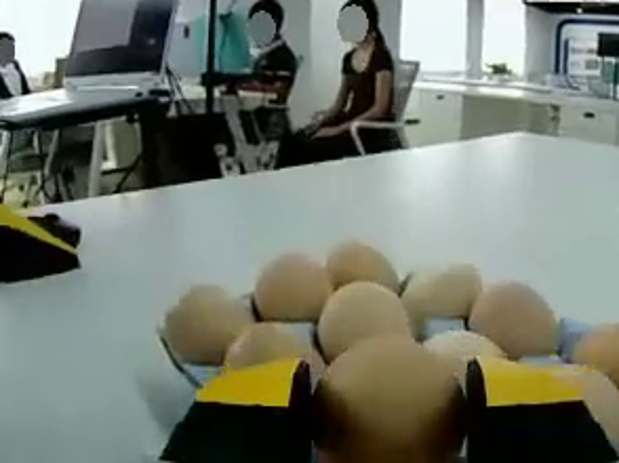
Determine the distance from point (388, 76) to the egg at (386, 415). ~2233 mm.
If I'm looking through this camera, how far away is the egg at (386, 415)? ~100 mm.
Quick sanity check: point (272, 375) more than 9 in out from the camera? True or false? False.
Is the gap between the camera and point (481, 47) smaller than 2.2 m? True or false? False.
